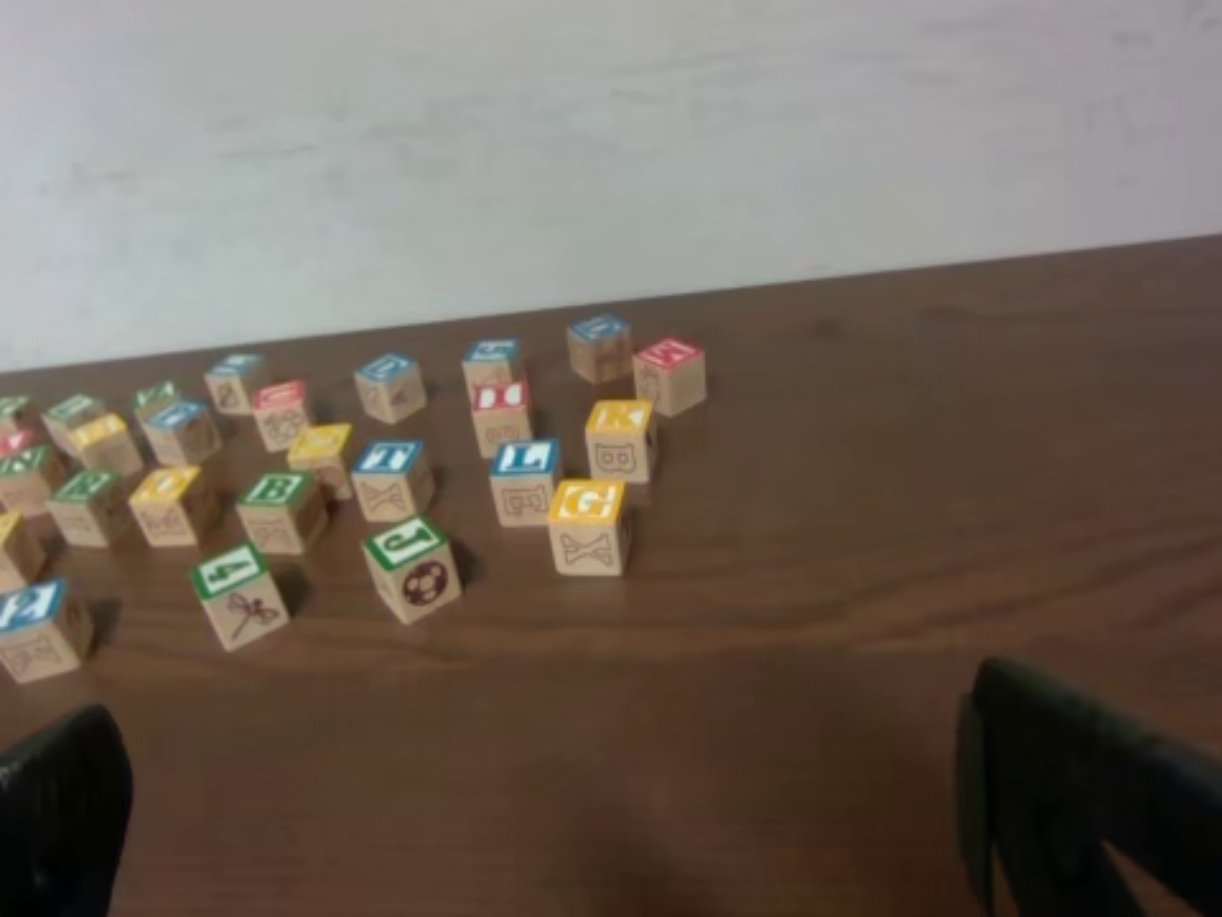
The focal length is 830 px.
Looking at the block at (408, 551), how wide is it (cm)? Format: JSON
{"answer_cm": 3.6}
